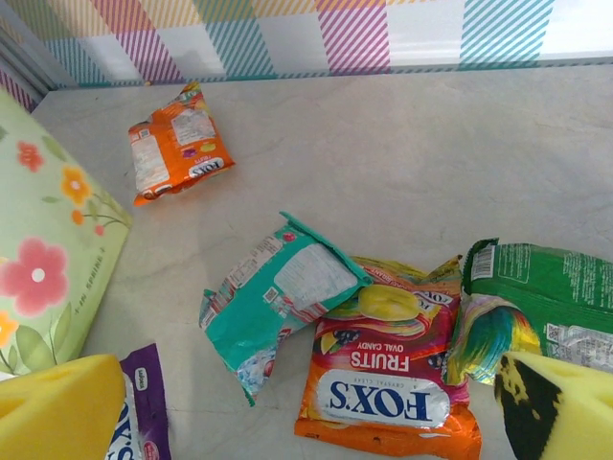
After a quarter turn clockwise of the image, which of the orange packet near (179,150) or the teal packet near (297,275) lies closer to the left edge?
the teal packet
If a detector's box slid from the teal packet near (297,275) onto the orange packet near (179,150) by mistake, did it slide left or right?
left
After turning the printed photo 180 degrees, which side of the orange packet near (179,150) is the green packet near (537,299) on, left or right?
left
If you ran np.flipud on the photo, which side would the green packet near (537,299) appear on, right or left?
right
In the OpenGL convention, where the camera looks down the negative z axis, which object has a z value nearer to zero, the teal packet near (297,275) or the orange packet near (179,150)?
the teal packet
